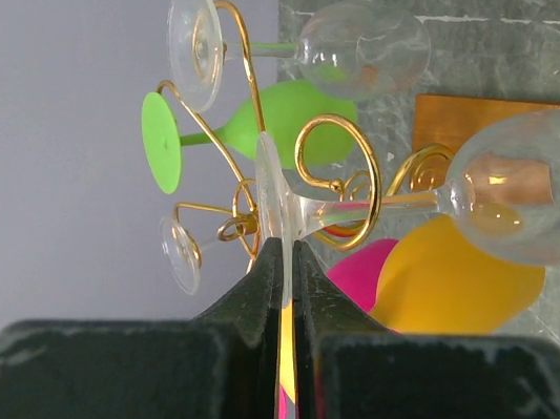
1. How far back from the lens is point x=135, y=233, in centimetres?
Looks like 67.6 cm.
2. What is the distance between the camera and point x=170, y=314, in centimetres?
77.8 cm from the camera.
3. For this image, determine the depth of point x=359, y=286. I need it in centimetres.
I'd estimate 31.4 cm.
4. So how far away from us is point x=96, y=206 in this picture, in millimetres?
It's about 623 mm away.
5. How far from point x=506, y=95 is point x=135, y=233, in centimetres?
56.3 cm
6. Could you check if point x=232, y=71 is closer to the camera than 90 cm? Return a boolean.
True
